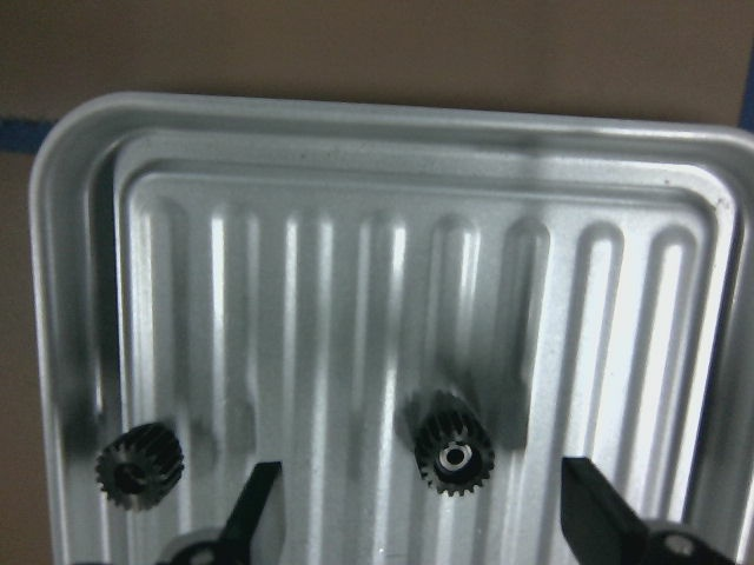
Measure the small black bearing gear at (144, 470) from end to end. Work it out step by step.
Actual span ~ 2.0 cm
Opposite edges: (115, 441), (167, 492)
Apparent span = sqrt((167 - 115)**2 + (492 - 441)**2) = 73 px
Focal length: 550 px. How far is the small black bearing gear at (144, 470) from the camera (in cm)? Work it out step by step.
Depth = focal length * actual span / apparent span = 550 * 2.0 / 73 = 15.1 cm
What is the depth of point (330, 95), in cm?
14.5
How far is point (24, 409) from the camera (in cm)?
16.3
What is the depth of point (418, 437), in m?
0.16
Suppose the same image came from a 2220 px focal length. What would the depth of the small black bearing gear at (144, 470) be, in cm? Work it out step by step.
Depth = focal length * actual span / apparent span = 2220 * 2.0 / 73 = 60.8 cm
